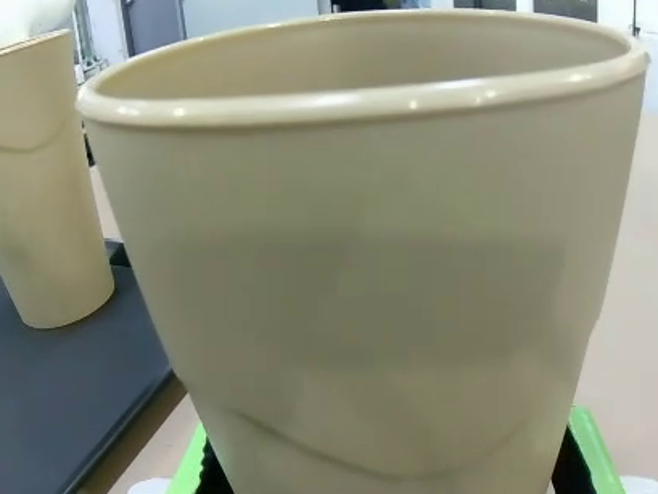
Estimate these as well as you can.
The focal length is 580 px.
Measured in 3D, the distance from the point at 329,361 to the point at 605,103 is 43 mm.
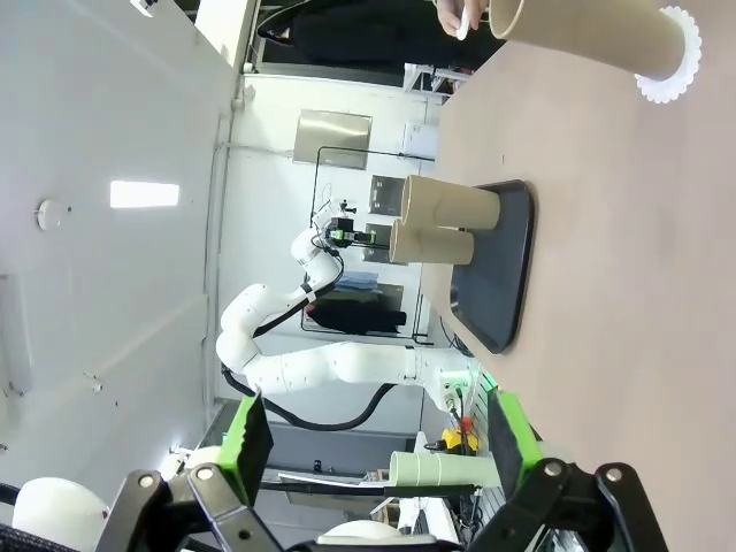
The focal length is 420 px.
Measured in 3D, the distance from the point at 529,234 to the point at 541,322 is 125 mm.
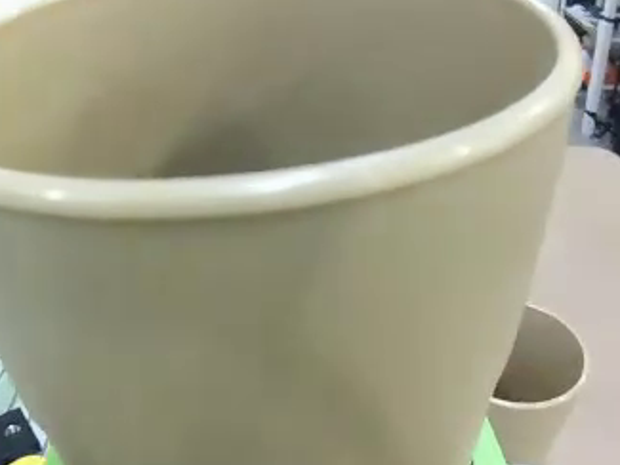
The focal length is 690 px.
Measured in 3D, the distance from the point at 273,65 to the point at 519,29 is 47 mm.
